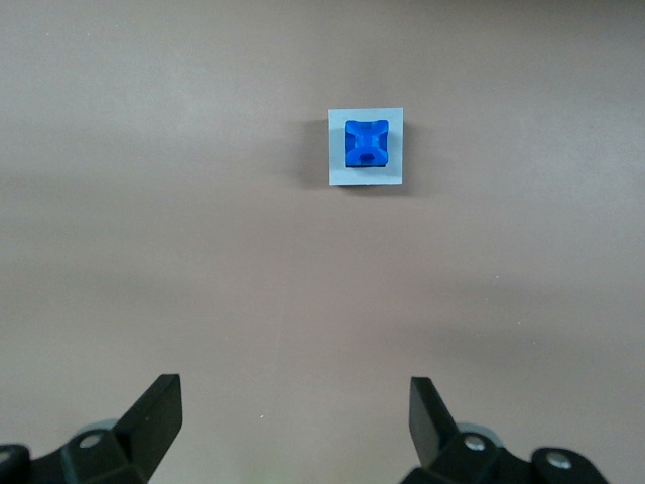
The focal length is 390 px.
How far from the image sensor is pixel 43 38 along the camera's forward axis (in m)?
0.54

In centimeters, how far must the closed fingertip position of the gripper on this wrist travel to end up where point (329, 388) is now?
49.0

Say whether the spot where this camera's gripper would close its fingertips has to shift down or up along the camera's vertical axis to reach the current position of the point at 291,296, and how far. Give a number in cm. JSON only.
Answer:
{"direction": "down", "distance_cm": 2.9}

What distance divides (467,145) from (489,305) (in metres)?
0.24

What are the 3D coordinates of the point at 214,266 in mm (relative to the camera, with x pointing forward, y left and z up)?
(586, 170, -36)

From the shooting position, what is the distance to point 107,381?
62.7 cm

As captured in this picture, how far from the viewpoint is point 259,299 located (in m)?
0.59

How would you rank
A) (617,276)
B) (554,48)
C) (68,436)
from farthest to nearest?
(68,436)
(617,276)
(554,48)

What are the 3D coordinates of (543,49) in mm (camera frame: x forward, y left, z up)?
(514, -290, 258)

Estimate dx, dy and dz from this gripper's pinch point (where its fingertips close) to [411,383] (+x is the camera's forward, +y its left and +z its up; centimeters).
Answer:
(0.9, -4.6, -0.6)

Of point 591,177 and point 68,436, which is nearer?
point 591,177

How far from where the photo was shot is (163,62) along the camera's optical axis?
538 millimetres

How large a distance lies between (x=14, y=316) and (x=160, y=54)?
0.47 metres

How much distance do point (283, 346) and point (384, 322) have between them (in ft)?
0.53

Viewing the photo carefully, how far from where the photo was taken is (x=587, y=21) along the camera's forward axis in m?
0.51

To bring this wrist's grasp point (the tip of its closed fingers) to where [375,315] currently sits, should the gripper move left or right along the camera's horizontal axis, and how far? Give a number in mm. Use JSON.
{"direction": "right", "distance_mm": 83}

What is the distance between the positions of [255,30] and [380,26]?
16.9cm

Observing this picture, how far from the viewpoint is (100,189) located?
0.57 meters

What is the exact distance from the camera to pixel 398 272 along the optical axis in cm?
57.5

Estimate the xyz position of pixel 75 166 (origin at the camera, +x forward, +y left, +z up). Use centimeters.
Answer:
(56.9, 37.2, 11.2)

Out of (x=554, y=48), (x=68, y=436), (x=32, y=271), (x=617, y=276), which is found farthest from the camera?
(x=68, y=436)

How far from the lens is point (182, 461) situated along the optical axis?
64.6cm

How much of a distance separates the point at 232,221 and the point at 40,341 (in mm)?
376

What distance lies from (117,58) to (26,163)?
0.687 ft

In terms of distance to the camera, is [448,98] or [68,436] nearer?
[448,98]

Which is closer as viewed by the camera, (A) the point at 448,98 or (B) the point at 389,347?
(A) the point at 448,98

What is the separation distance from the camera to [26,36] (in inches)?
21.24
